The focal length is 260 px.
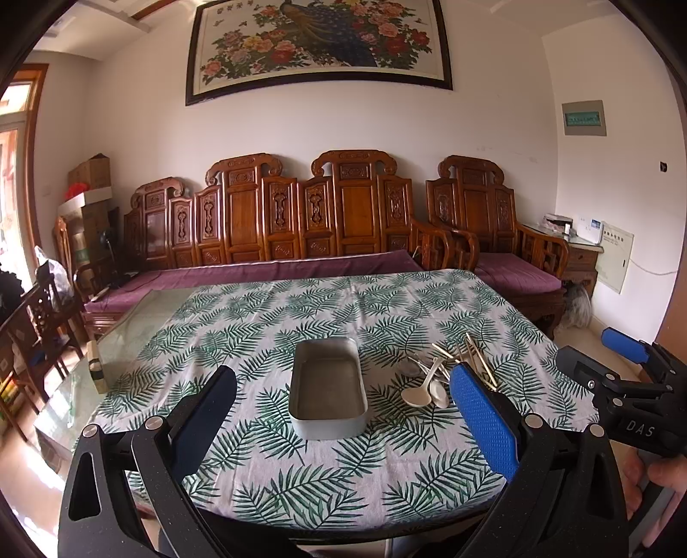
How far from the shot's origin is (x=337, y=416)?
0.415m

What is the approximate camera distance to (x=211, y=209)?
150.0cm

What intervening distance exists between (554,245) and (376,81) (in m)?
1.495

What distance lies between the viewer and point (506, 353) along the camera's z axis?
0.526m

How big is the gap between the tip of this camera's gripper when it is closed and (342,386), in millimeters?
377

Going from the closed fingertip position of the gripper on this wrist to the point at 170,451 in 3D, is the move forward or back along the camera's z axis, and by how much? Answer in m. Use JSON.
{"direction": "back", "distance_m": 0.071}

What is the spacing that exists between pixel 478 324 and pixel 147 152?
7.291 ft

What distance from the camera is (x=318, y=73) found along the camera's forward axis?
1.229 metres

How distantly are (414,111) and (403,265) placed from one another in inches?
40.86

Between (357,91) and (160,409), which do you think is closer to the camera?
(160,409)

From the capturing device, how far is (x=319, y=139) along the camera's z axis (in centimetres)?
143.6

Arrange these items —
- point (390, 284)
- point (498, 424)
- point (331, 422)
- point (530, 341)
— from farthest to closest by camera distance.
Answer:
point (390, 284) → point (530, 341) → point (331, 422) → point (498, 424)

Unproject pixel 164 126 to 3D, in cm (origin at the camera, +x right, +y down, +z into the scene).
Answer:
(-127.3, -117.9, 127.9)

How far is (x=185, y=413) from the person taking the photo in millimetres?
75

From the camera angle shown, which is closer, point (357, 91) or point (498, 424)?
point (498, 424)

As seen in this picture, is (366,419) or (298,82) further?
(298,82)

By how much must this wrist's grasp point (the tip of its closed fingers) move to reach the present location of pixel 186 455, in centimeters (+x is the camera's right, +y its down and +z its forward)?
(-5.3, 2.0, -6.6)

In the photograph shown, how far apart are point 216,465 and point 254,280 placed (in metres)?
1.063

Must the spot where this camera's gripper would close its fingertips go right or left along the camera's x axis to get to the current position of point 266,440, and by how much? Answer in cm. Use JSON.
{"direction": "left", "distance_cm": 12.3}

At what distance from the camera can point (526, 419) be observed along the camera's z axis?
6.6 centimetres

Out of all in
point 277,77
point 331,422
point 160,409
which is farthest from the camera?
point 277,77

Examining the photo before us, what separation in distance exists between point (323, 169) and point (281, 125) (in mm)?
408

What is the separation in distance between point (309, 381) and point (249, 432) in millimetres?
158

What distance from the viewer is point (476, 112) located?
1351mm

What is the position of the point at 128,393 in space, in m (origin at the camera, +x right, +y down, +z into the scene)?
(-0.483, 0.228, 0.415)

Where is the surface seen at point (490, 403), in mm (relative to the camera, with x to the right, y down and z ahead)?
(55, 41, 80)

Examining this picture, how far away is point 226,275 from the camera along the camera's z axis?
4.446 feet
